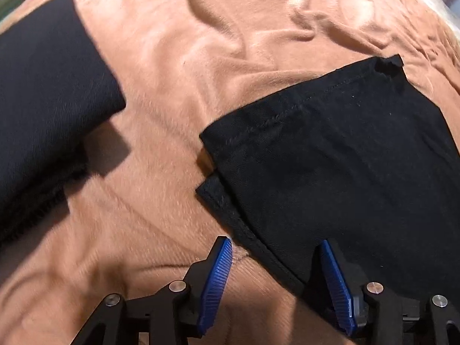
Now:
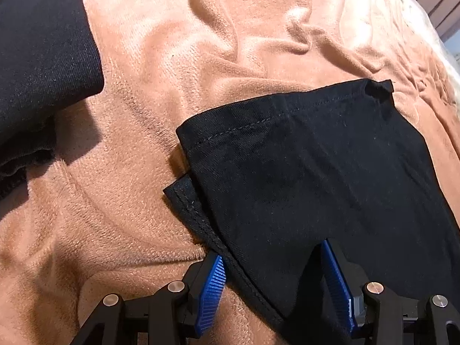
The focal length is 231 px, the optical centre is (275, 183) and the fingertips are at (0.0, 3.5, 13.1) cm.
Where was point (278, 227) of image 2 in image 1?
[303, 211]
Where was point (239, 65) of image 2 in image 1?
[249, 62]
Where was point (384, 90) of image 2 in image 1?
[394, 65]
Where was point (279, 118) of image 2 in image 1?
[292, 111]
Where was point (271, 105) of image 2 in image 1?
[283, 100]
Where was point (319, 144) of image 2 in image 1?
[334, 127]
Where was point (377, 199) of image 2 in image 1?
[398, 174]
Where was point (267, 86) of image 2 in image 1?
[279, 78]
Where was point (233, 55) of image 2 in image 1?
[242, 52]
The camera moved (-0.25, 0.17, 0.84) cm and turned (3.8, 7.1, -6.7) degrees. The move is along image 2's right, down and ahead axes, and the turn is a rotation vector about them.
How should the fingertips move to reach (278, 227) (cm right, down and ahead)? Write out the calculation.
In image 1: (303, 211)
Lens distortion: small
With the camera's turn undone = (303, 211) rotated by (-3.8, -7.1, 6.7) degrees = (270, 228)
Parallax in x = 270 - 278 = -8 px, too small to triangulate
Depth by eye ~ 11.6 cm
Right of the camera = (x - centre x) * depth / focal length = (278 - 275) * 11.6 / 231 = 0.2 cm
Down from the camera = (y - centre y) * depth / focal length = (227 - 183) * 11.6 / 231 = 2.2 cm
Offset = (right, down, depth) - fingertips = (0.2, 2.2, 11.6) - (0.0, 3.5, 13.1) = (0.2, -1.3, -1.5) cm
If I closed now, would that point be between the fingertips? maybe
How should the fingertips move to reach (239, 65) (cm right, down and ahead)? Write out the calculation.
In image 1: (249, 62)
Lens distortion: too large to triangulate
Depth by eye ~ 15.0 cm
Right of the camera ~ -2.6 cm
Down from the camera ~ -8.5 cm
Offset = (right, down, depth) - fingertips = (-2.6, -8.5, 15.0) - (0.0, 3.5, 13.1) = (-2.6, -12.0, 1.9) cm
If I closed now, would that point be between the fingertips? no
